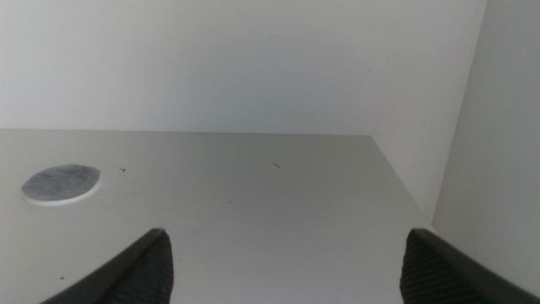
Of the two, the surface at (156, 246) and the mat located at (61, 184), which is closest to the camera?
1. the surface at (156, 246)
2. the mat located at (61, 184)
1.
I need to know if the white side wall located at (498, 169) is closer than 38in to the camera.
1. No
2. Yes
2.
Which is nearest the camera out of the surface at (387, 48) and the surface at (286, 236)?
1. the surface at (387, 48)
2. the surface at (286, 236)
2.
I'd like the distance from the camera to the surface at (395, 53).
1. 24.1in
2. 7.3in
3. 13.3in
1.
Estimate the camera's range to the surface at (403, 234).
1. 123.8in
2. 32.3in
3. 63.3in
4. 16.5in
4.
Which of these two is further from the camera: the surface at (135, 229), the surface at (451, 49)?
1. the surface at (451, 49)
2. the surface at (135, 229)
1.
